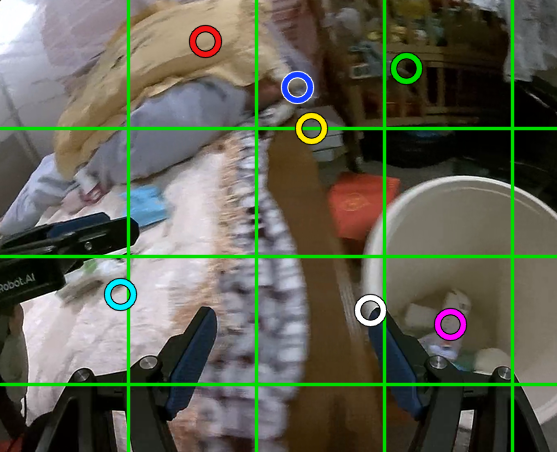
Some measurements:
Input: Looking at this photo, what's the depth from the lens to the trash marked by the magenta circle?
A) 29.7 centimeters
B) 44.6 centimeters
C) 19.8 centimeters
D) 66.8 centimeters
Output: A) 29.7 centimeters
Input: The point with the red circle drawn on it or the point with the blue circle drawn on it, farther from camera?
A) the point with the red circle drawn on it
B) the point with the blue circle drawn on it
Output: B) the point with the blue circle drawn on it
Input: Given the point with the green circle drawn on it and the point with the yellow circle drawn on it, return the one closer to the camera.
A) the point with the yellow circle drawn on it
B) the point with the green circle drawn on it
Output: B) the point with the green circle drawn on it
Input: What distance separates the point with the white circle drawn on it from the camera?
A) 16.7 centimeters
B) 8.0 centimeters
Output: A) 16.7 centimeters
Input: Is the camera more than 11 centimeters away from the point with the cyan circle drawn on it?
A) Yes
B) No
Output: A) Yes
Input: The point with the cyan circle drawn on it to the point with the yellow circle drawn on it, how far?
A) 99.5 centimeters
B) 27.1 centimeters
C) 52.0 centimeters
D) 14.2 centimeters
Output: A) 99.5 centimeters
